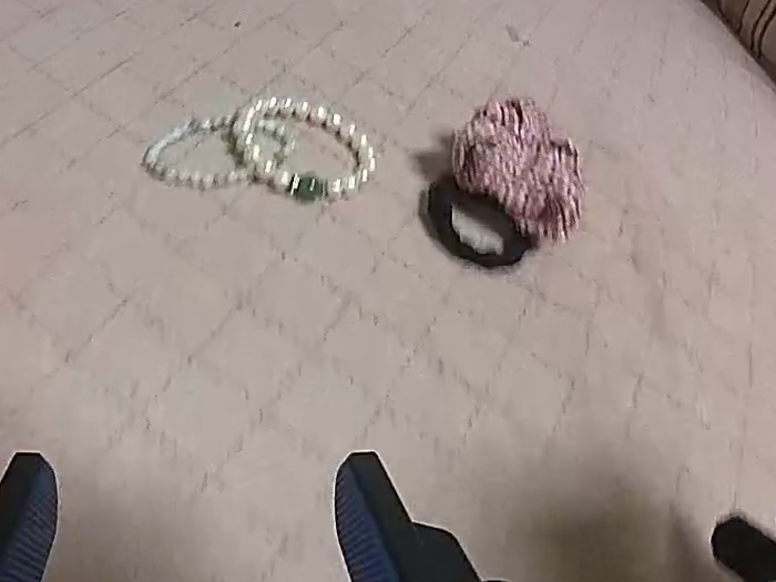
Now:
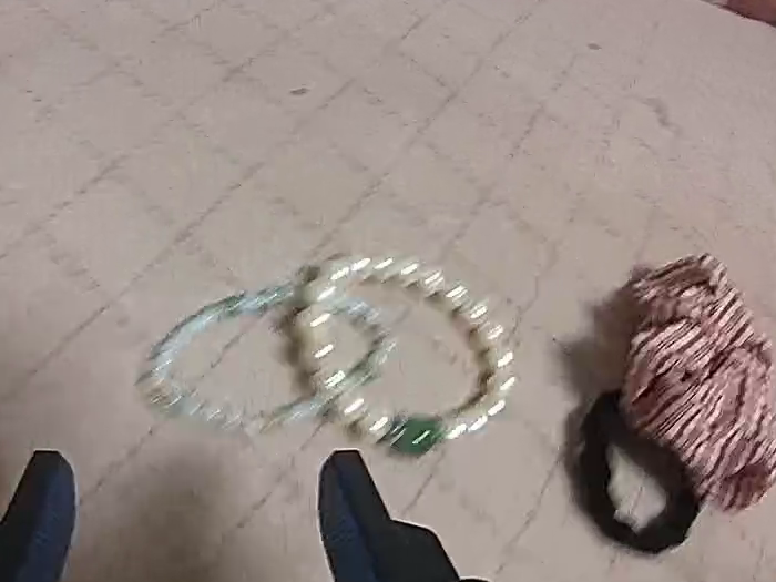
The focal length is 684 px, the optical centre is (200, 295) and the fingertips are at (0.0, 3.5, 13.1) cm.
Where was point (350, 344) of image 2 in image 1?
[268, 144]
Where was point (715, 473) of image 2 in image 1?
[527, 210]
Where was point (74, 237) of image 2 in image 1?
[99, 97]
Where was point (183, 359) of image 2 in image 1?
[166, 152]
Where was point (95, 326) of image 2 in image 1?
[114, 137]
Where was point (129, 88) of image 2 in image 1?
[129, 25]
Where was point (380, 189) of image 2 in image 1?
[289, 72]
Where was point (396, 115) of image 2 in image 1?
[300, 34]
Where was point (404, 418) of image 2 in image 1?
[299, 176]
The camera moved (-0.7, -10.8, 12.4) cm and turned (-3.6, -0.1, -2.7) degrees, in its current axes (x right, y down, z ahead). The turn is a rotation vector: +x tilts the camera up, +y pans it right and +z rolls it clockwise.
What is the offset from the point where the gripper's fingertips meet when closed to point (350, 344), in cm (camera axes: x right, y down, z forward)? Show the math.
Same point in image 1: (268, 144)
Lens distortion: small
With the camera's turn undone = (268, 144) rotated by (3.6, 0.1, 2.7) degrees = (278, 102)
Parallax in y = 102 - 344 = -242 px
Pixels from centre = 102 - 295 = -193 px
Depth = (focal length * move down - pixels from centre * move ahead) / parallax = (684 * (-10.8) - (-193) * 12.4) / (-242) = (-7387.2 - (-2393.2)) / (-242) = -4994 / (-242) = 20.6 cm
Right of the camera = (x - centre x) * depth / focal length = (350 - 200) * 20.6 / 684 = 4.5 cm
Down from the camera = (y - centre y) * depth / focal length = (344 - 295) * 20.6 / 684 = 1.5 cm
Offset = (right, down, depth) - fingertips = (4.5, 1.5, 20.6) - (0.0, 3.5, 13.1) = (4.5, -2.0, 7.5) cm
Between the fingers? no
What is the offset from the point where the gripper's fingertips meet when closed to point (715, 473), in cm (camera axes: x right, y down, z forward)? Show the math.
Same point in image 1: (527, 210)
Lens distortion: too large to triangulate
Depth: about 16.7 cm
Right of the camera: about 16.4 cm
Down from the camera: about 5.7 cm
Offset = (right, down, depth) - fingertips = (16.4, 5.7, 16.7) - (0.0, 3.5, 13.1) = (16.4, 2.2, 3.6) cm
Between the fingers? no
